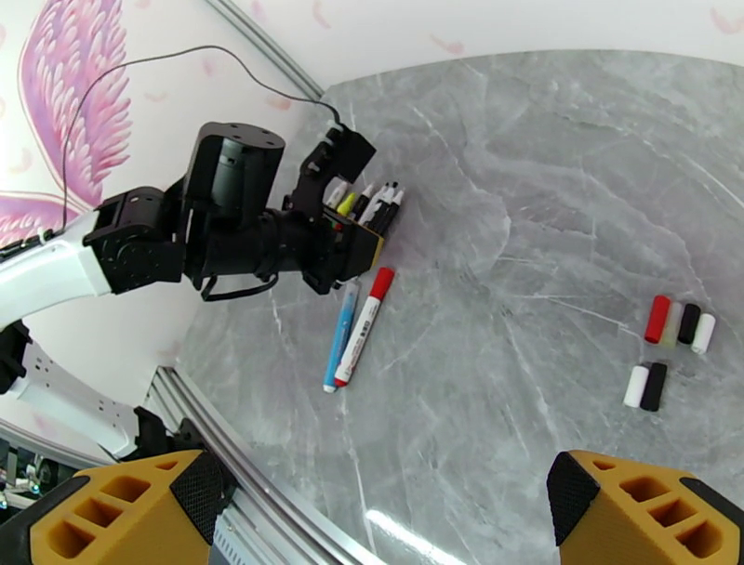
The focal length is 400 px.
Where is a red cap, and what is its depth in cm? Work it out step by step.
Position in the image: (383, 279)
Edge pixels: (376, 297), (388, 268)
Span in the image = sqrt((388 - 376)^2 + (297 - 268)^2) = 31 px
Real span: about 3.7 cm
Depth = focal length * real span / span in the image = 400 * 3.7 / 31 = 47.7 cm
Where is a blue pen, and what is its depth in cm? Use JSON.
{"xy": [344, 322], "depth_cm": 46.3}
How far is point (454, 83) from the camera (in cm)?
57.0
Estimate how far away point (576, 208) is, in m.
0.362
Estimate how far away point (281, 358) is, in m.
0.515
